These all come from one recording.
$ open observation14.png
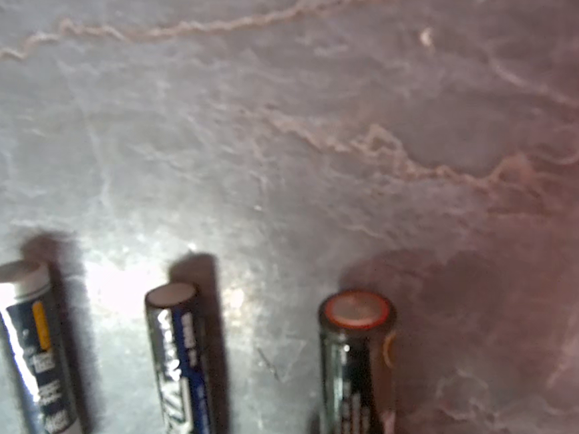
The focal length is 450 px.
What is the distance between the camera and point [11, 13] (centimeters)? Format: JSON {"result_cm": 7.9}
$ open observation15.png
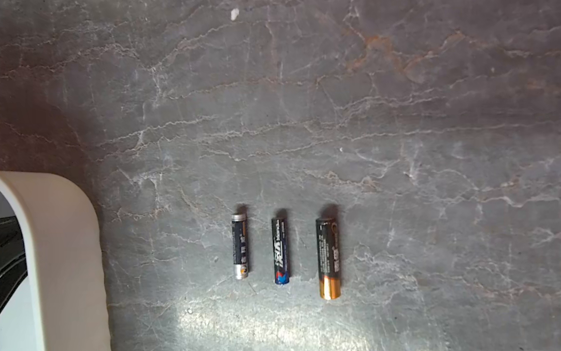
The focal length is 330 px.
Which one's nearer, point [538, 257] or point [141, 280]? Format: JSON {"result": "point [538, 257]"}
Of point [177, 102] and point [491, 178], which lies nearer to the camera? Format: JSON {"result": "point [491, 178]"}
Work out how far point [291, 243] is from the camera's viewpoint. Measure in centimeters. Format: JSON {"result_cm": 22.6}
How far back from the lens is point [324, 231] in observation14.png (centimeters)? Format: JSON {"result_cm": 8.2}
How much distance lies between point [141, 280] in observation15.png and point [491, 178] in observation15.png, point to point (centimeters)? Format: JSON {"result_cm": 25.6}
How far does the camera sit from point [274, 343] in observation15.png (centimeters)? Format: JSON {"result_cm": 23.2}
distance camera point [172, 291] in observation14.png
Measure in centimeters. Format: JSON {"result_cm": 8.6}
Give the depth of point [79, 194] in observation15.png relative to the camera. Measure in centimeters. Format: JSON {"result_cm": 25.1}
